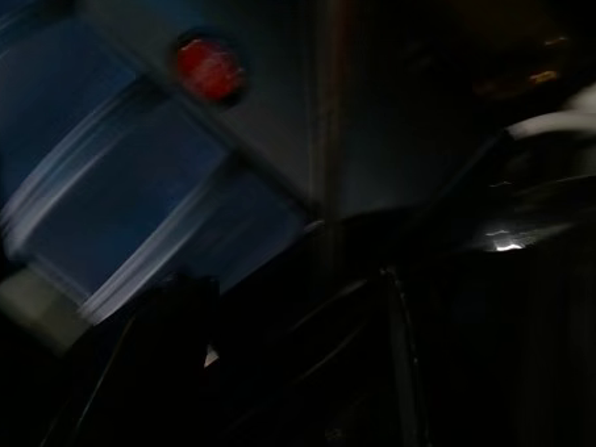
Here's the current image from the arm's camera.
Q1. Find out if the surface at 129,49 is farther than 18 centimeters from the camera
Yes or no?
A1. yes

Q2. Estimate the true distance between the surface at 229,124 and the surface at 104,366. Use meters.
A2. Estimated: 0.258 meters.

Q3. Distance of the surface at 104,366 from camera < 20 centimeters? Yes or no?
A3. yes

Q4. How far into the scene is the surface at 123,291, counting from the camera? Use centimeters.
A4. The camera is 45.4 centimeters from the surface at 123,291.

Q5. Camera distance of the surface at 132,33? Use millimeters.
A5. I'd say 304 millimeters.

